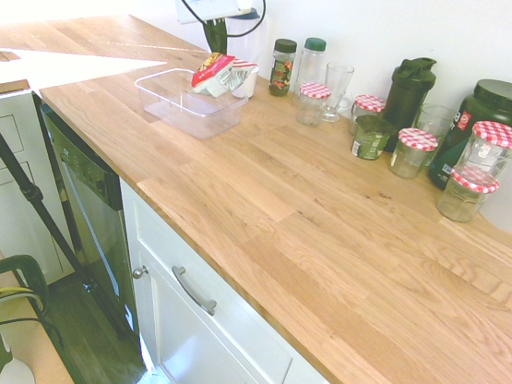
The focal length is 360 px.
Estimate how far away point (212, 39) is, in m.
0.77
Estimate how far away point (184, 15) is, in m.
0.78
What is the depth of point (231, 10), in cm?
69.0
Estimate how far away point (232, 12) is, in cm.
69.1
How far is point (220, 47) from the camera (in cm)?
76.5
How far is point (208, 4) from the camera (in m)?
0.72
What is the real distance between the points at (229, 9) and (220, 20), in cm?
4.9
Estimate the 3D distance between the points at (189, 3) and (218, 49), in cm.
11.1
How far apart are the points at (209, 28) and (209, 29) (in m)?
0.002
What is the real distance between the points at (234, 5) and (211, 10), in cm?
6.7
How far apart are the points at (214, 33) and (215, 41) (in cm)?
1.5
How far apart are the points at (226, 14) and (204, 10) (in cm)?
6.3
